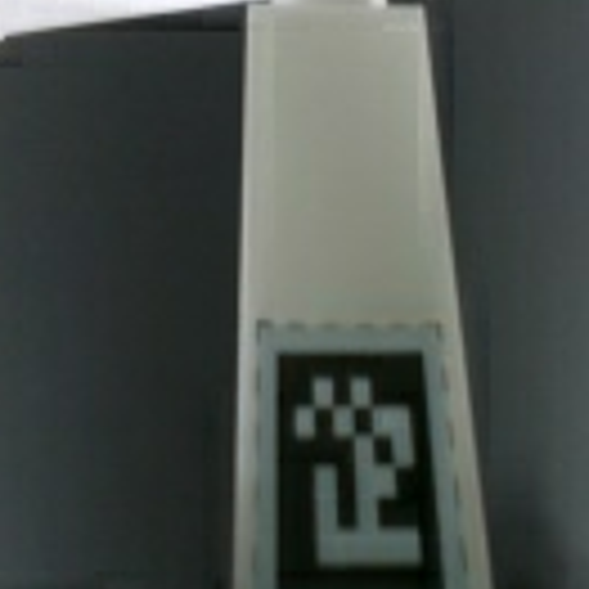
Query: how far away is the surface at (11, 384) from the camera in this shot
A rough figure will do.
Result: 14 in
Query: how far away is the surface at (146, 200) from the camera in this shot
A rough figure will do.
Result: 12 in
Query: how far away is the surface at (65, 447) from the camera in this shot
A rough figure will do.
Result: 14 in
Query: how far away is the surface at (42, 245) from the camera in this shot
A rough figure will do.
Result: 12 in
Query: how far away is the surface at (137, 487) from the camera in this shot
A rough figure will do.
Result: 15 in
